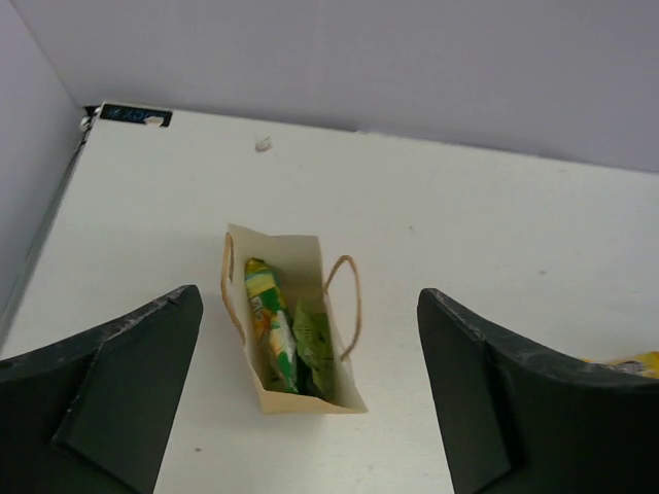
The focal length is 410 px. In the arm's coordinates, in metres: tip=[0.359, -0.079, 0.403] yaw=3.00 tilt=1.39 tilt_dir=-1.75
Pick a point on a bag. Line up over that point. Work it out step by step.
Bag: at (293, 254)
Going straight down, the gripper lands at: (269, 400)
Error right in the picture ≈ 0.011 m
Error up in the picture ≈ 0.120 m
Picture right, in the arm's axes = (cos(yaw), sin(yaw)) = (cos(3.00), sin(3.00)) = (-0.990, 0.141)
Picture up, in the arm's axes = (-sin(yaw), cos(yaw)) = (-0.141, -0.990)
Move = error right · picture right + error up · picture up = 0.011 · (-0.990, 0.141) + 0.120 · (-0.141, -0.990) = (-0.028, -0.117) m
New position = tip + move = (0.359, -0.079) + (-0.028, -0.117) = (0.331, -0.196) m
Distance to move = √((-0.028)² + (-0.117)²) = 0.120 m
Already lined up (within 0.02 m)? 0.120 ≥ 0.02, so no
